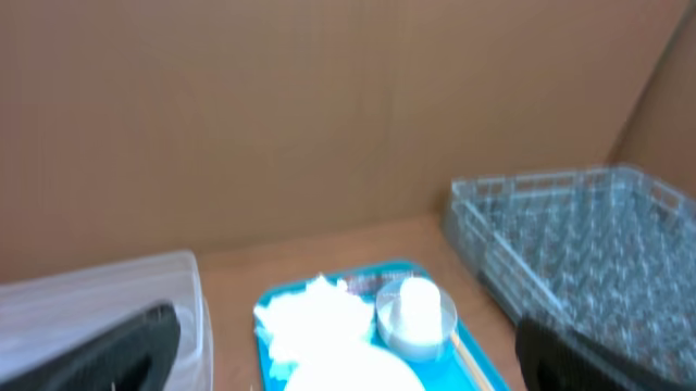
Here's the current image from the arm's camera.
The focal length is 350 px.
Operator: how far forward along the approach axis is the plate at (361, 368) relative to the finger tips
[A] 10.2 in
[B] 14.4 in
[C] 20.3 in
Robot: A
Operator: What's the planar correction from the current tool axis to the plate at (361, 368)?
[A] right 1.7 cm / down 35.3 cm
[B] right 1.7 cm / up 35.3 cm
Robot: A
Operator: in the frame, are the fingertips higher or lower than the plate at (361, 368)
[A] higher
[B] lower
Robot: A
